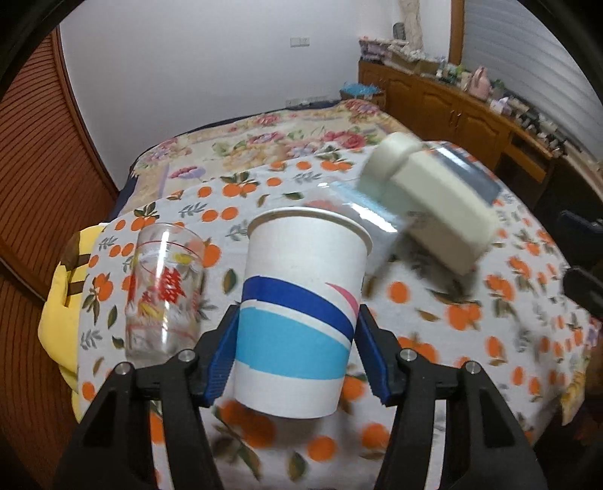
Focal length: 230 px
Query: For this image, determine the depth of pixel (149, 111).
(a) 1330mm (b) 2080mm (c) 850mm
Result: a
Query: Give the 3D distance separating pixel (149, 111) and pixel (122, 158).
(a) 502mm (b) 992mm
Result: a
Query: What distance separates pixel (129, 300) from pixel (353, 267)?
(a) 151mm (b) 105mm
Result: a
